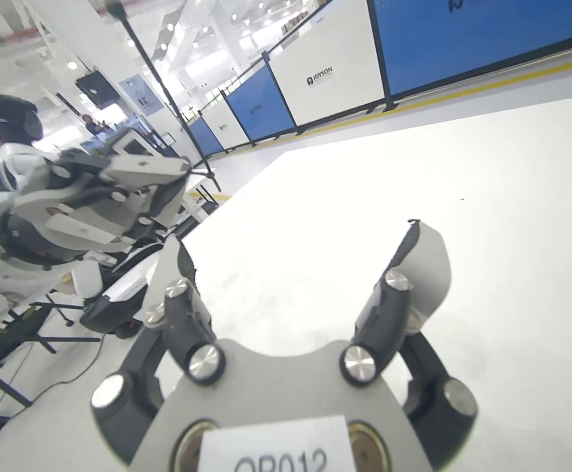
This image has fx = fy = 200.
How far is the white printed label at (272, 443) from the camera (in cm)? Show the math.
True size ≈ 3.3 cm
Endpoints: (201, 443), (350, 443)
Apparent size = 350 − 201 = 149 px
Distance = focal length × true size / apparent size = 200 × 3.3 / 149 = 4.4 cm
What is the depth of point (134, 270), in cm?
159.8
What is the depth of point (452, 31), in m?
1.519
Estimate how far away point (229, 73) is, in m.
4.917
